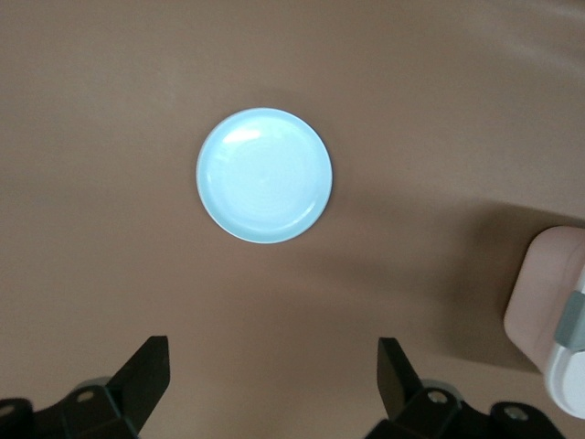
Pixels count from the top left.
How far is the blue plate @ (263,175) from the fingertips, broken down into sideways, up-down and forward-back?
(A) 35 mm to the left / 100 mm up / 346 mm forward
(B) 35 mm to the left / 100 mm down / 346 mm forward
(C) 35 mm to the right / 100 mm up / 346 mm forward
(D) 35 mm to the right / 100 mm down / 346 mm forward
A
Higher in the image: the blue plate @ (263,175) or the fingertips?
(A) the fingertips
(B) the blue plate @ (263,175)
B
